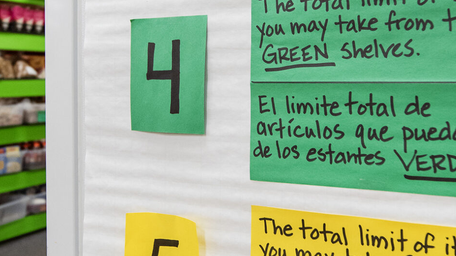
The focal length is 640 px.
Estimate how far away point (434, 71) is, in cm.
52.7
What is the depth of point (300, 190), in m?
0.563
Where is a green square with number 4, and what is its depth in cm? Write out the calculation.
Pixel: (169, 74)
Opposite edges: (166, 131), (170, 19)
Size in pixels = sqrt((170 - 166)**2 + (131 - 19)**2) = 112 px
Real size ~ 10.6 cm
Distance from the camera = focal length * real size / size in pixels = 640 * 10.6 / 112 = 60.6 cm
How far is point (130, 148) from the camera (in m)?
0.619
